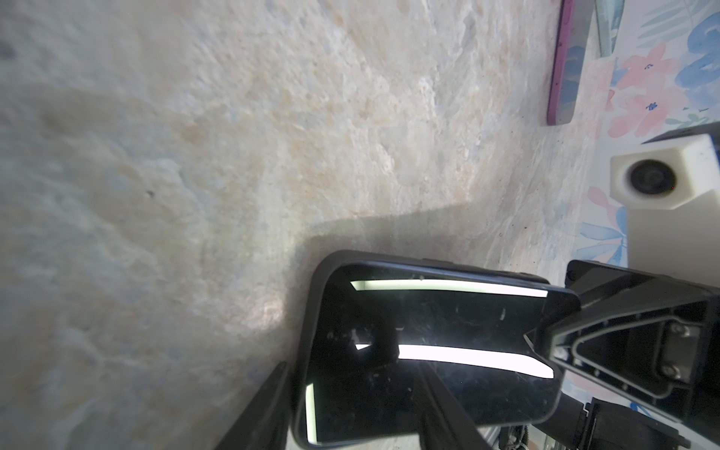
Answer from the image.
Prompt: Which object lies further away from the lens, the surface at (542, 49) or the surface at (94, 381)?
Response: the surface at (542, 49)

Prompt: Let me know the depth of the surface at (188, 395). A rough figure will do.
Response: about 8 cm

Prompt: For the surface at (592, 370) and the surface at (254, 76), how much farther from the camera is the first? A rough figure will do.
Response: about 6 cm

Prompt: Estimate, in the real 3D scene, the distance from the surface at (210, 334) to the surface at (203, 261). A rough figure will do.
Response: about 2 cm

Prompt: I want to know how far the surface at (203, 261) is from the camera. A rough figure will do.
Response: about 7 cm

